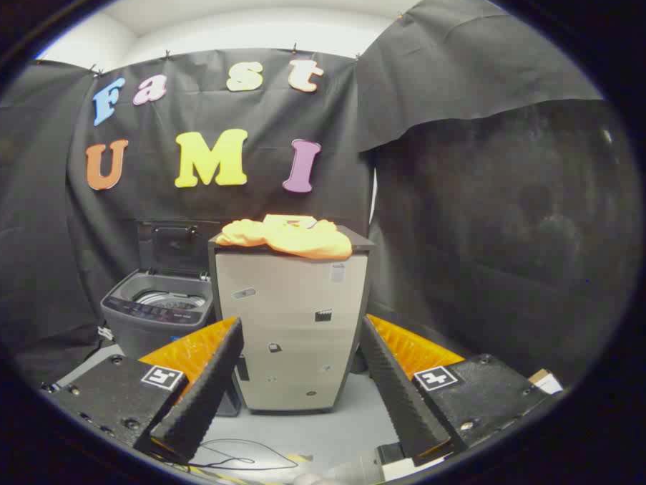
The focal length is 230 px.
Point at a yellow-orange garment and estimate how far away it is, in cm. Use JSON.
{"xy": [317, 242], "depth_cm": 49.1}
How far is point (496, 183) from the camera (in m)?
0.406
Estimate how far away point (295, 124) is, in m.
1.029
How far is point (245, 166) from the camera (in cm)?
103.3
